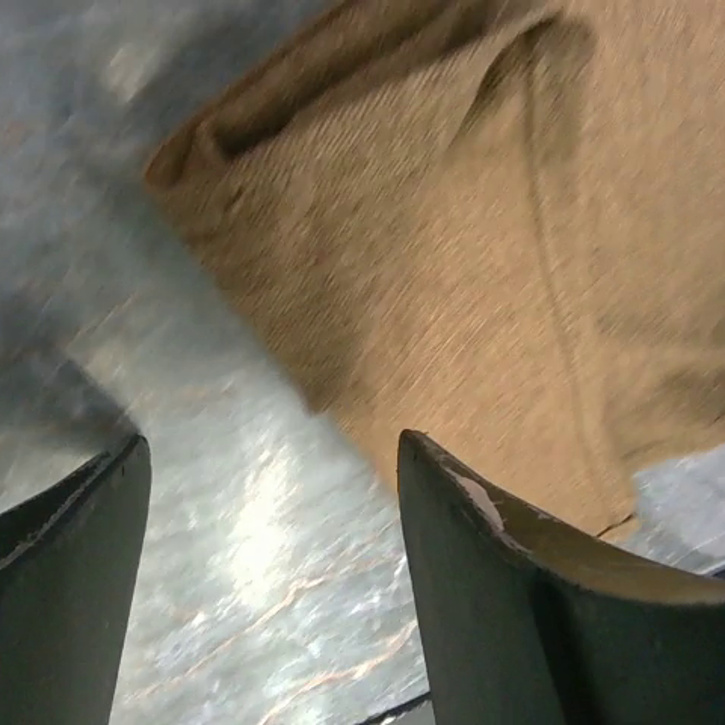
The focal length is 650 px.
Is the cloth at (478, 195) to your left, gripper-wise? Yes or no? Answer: no
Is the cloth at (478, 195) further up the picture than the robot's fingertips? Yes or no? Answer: Yes.
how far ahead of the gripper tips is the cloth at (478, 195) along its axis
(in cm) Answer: The cloth at (478, 195) is 4.5cm ahead.
